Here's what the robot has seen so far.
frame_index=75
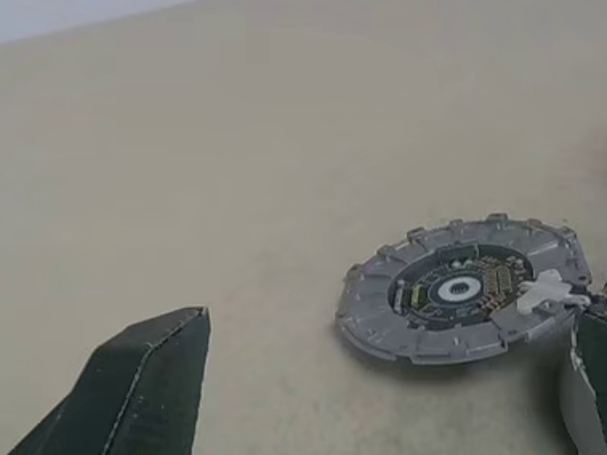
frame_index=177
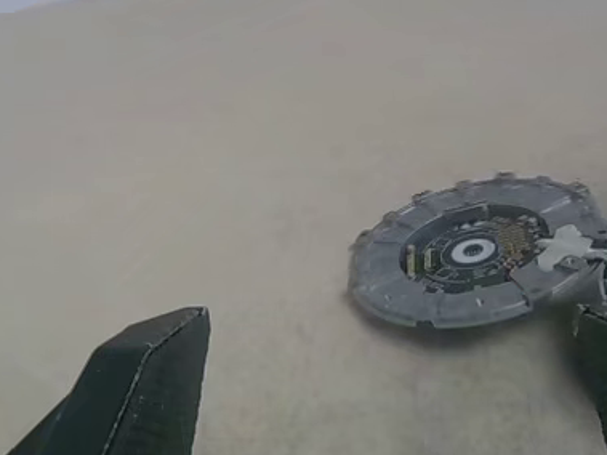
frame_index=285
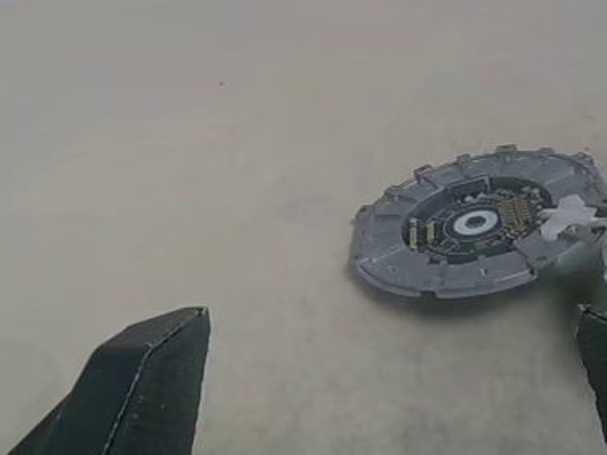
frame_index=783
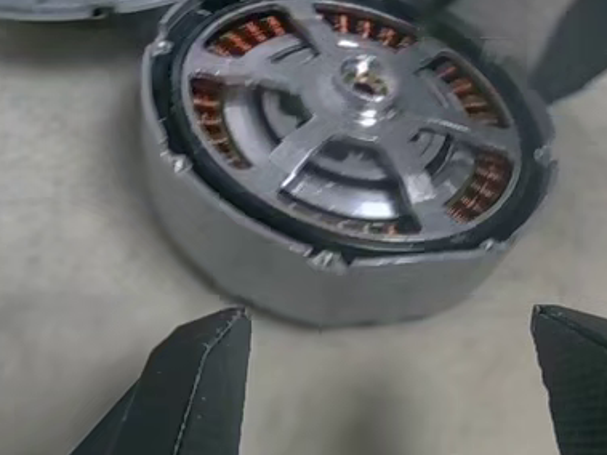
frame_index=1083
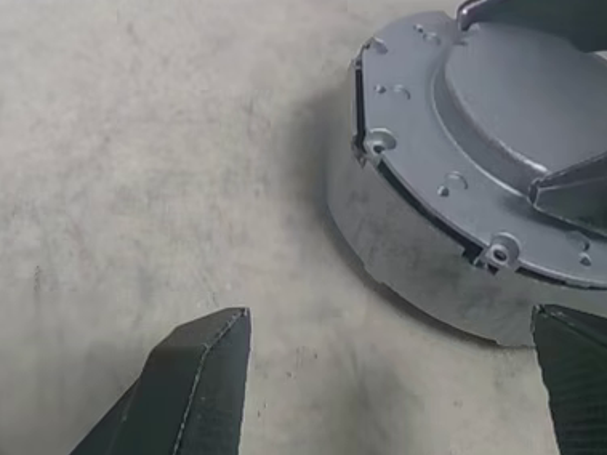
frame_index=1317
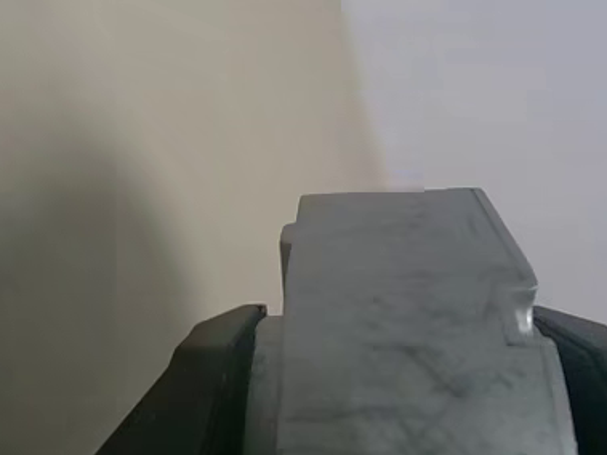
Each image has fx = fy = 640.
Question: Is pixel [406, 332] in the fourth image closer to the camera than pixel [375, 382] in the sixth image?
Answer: No.

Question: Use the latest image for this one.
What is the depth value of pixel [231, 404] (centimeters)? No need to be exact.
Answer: ~7 cm.

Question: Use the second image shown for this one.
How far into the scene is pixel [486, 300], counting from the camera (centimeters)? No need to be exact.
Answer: ~20 cm.

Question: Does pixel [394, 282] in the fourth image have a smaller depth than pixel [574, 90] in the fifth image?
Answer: Yes.

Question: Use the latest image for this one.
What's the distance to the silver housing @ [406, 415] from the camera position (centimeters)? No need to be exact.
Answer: ~6 cm.

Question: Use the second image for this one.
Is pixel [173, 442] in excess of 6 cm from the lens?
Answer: Yes.

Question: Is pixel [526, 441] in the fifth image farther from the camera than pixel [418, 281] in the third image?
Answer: No.

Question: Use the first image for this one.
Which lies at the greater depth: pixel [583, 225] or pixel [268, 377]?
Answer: Pixel [583, 225].

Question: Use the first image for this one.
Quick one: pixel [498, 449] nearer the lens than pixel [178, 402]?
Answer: No.

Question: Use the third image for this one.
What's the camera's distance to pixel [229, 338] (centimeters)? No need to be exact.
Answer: ~21 cm.

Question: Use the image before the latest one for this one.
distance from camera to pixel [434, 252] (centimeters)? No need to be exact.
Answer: ~13 cm.

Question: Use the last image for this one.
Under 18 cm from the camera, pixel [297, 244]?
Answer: Yes.

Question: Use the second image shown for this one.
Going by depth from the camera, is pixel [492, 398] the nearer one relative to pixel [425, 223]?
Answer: Yes.

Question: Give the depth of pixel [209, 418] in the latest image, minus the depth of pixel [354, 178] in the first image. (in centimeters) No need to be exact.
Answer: -26 cm.

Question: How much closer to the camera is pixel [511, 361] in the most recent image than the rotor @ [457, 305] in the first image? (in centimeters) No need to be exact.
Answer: 15 cm.

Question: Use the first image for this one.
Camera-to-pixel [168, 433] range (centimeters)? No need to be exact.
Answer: ~8 cm.

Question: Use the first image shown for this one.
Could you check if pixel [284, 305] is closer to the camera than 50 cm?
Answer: Yes.

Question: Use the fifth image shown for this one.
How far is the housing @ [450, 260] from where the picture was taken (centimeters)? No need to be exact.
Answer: ~13 cm.

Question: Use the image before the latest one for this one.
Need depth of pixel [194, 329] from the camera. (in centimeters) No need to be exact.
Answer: ~9 cm.

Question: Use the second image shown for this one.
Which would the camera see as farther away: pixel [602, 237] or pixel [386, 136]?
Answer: Pixel [386, 136].

